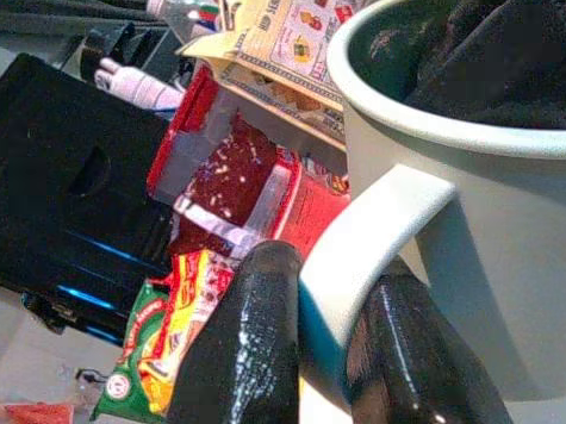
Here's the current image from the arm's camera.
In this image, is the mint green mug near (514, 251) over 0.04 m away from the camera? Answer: yes
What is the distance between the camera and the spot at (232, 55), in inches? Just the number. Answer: 18.8
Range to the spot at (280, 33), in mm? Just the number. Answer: 479
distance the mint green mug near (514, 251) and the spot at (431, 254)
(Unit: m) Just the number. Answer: 0.016
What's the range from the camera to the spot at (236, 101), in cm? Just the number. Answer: 54.4
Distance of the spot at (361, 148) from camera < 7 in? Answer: yes
